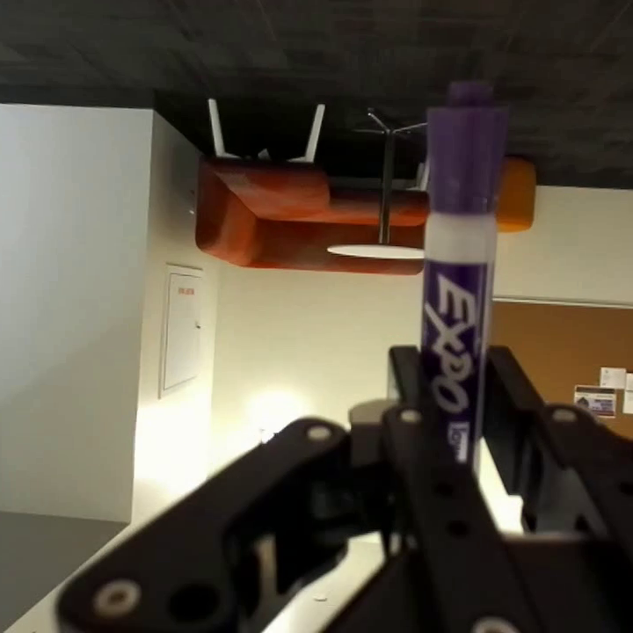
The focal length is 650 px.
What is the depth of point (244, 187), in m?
3.63
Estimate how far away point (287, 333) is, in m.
4.68
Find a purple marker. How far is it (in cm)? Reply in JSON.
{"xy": [468, 124], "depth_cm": 13.5}
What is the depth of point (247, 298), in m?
4.69
